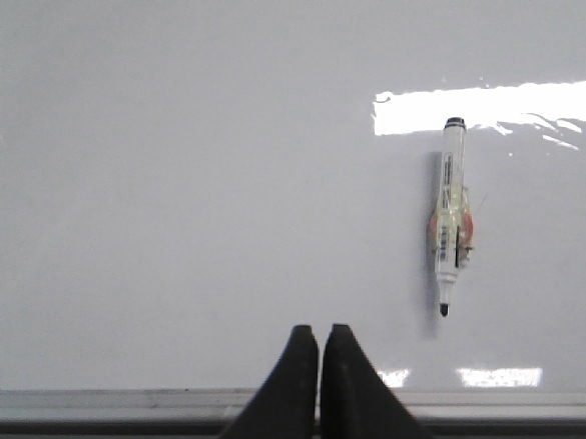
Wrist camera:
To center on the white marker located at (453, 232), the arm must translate right.
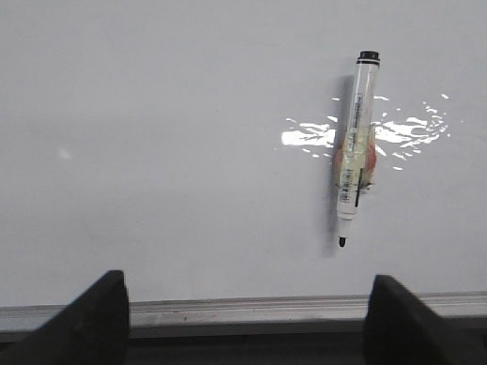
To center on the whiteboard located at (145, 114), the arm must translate left.
